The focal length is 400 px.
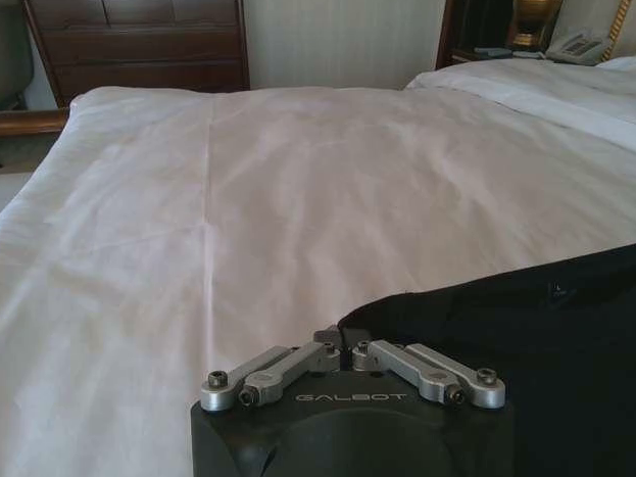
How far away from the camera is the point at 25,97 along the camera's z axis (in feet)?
8.486

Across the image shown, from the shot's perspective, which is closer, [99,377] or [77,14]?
[99,377]

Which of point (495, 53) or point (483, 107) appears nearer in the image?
point (483, 107)

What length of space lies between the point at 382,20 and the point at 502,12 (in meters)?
0.842

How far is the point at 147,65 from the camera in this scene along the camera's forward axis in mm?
2308

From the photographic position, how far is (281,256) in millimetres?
451

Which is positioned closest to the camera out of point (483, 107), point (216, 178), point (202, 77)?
point (216, 178)

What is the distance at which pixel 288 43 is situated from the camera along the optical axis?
2.864 m

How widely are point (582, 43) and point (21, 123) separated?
2068mm

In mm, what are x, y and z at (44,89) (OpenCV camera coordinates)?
(-1770, -964, 2586)

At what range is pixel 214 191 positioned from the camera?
57.2 cm

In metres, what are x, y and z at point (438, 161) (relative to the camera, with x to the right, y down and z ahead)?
(0.206, -0.132, 0.693)

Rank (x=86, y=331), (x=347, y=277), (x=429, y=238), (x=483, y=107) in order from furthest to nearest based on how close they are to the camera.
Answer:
(x=483, y=107) > (x=429, y=238) > (x=347, y=277) > (x=86, y=331)

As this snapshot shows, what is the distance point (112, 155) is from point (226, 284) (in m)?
0.451

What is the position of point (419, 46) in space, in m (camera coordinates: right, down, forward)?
(0.774, -1.474, 3.094)

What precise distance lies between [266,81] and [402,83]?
1.074 meters

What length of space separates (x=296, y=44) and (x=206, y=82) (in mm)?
816

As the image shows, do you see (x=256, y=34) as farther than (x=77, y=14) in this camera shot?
Yes

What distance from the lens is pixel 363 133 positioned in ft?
2.676

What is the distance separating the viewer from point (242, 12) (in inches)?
90.92

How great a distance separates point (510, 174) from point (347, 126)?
0.348 metres

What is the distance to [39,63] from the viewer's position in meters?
2.506

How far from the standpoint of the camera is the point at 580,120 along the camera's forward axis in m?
0.859
